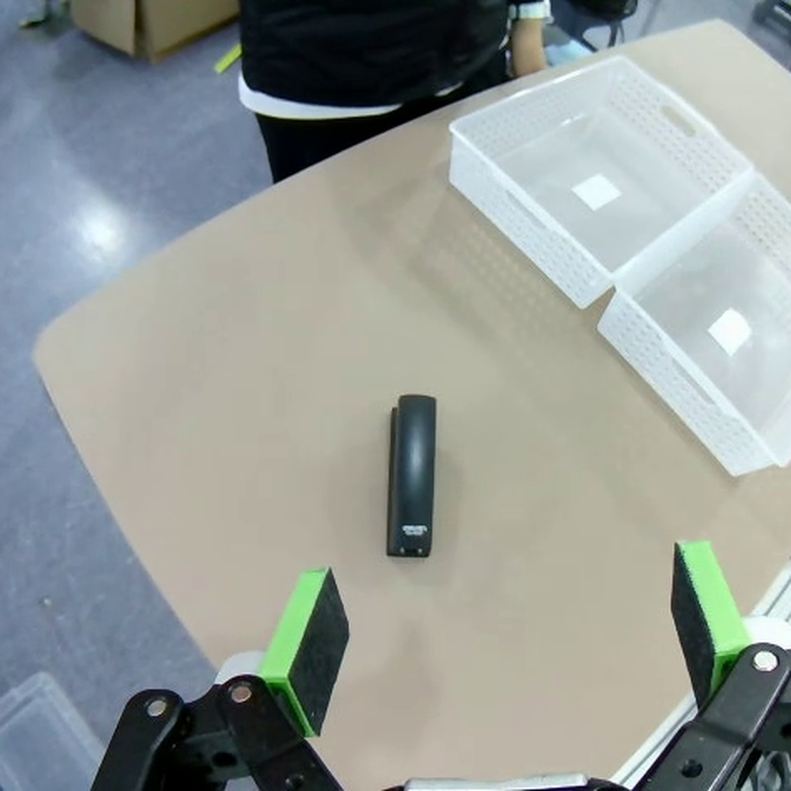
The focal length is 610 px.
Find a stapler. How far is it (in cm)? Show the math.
Location: (413, 478)
Opposite edges: (409, 557), (413, 395)
Size in the image = √((413 − 409)² + (557 − 395)²) = 162 px
Physical size ≈ 11.6 cm
Distance = focal length × physical size ÷ size in the image = 610 × 11.6 ÷ 162 = 43.7 cm
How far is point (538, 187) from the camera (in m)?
0.614
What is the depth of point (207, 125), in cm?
174.4
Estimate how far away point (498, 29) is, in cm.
71.7
